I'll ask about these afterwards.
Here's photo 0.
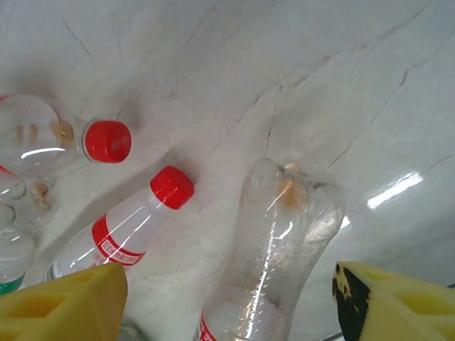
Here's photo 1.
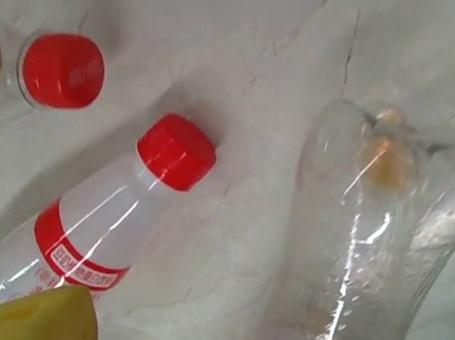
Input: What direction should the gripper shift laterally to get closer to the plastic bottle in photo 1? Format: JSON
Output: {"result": "left"}
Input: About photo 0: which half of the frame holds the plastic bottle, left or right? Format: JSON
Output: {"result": "left"}
